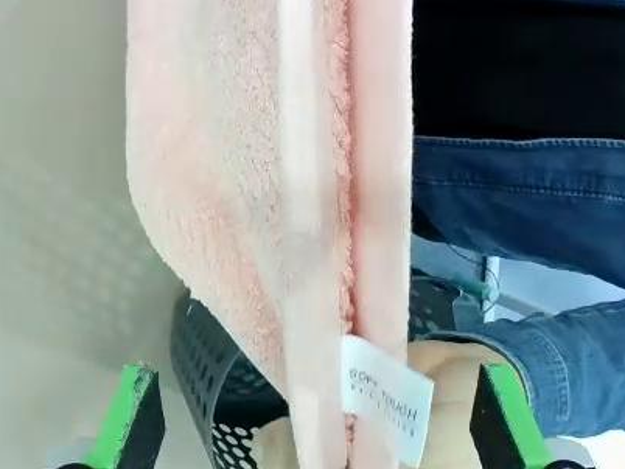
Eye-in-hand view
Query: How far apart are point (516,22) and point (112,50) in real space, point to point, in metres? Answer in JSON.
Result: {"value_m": 0.369}
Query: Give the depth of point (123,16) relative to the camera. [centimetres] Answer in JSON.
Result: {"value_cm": 47.6}
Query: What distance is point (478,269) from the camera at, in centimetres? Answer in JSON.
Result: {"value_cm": 213.2}
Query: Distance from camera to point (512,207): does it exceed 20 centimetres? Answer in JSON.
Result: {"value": true}
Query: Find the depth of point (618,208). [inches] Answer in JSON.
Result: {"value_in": 16.4}
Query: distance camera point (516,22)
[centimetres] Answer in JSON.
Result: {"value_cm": 46.0}
